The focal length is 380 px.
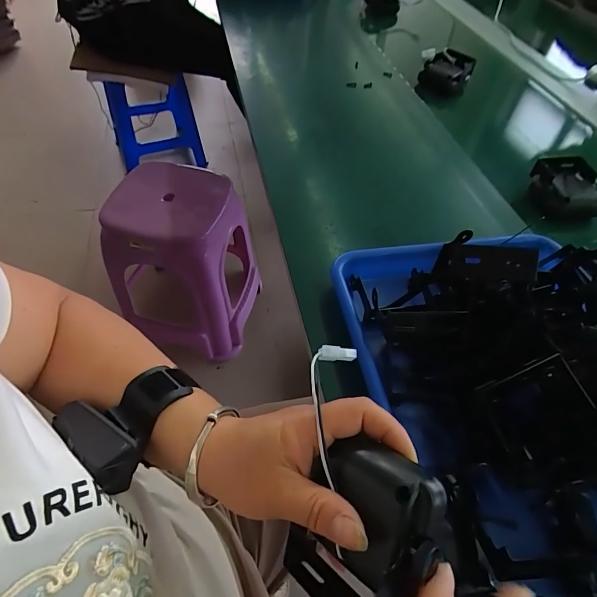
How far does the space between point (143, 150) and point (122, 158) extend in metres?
0.39

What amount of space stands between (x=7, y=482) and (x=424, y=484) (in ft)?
0.61

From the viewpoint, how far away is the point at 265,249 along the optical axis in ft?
5.46

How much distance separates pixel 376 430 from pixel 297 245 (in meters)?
0.24

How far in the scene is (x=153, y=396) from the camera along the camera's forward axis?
25.6 cm

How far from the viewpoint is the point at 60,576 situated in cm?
16.7

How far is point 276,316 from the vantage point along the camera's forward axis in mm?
1281

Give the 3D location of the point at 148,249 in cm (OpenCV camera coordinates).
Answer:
(-34.0, -11.1, 86.4)

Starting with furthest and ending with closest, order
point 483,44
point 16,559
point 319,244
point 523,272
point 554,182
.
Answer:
1. point 483,44
2. point 554,182
3. point 319,244
4. point 523,272
5. point 16,559

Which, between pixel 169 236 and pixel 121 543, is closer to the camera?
pixel 121 543

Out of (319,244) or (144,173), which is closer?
(319,244)

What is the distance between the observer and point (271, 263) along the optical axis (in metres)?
1.73

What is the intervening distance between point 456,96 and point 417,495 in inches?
28.36

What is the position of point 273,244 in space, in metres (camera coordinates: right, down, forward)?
(-0.108, -0.232, 1.631)

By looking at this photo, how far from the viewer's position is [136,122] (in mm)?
1959

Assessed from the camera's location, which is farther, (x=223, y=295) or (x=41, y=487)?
(x=223, y=295)

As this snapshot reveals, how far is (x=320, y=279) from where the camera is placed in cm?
39.6

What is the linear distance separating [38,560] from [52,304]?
0.18 metres

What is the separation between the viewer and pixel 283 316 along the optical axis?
128.9 cm

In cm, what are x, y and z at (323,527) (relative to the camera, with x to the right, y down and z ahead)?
(1.3, 11.6, 19.4)

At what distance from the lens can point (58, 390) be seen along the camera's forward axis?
0.871 feet

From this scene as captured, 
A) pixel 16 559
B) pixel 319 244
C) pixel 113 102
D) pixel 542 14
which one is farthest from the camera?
pixel 113 102

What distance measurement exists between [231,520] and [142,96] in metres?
1.82
